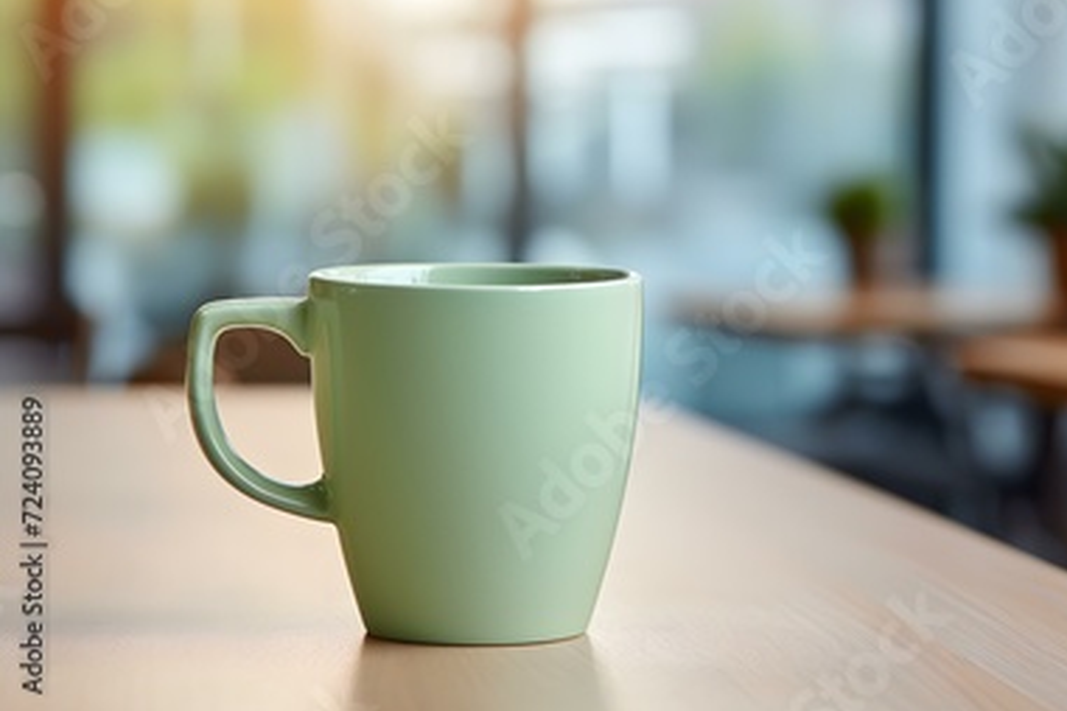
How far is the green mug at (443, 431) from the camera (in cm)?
72.8
